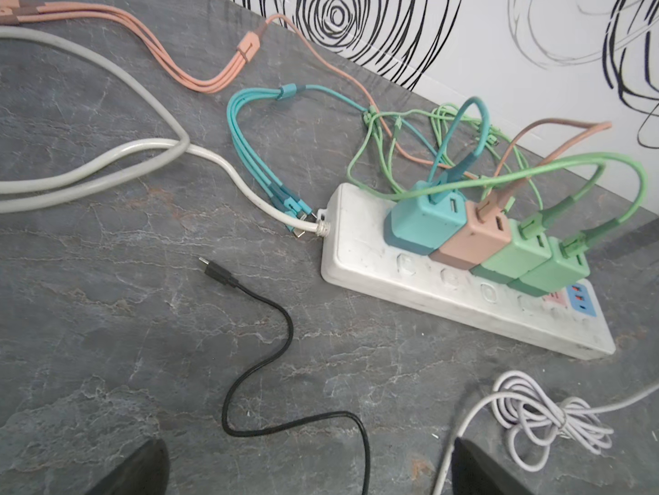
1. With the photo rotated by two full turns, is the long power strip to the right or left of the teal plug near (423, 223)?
right
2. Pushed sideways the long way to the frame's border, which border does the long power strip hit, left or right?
left
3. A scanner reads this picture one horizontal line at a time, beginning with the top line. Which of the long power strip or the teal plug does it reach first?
the teal plug
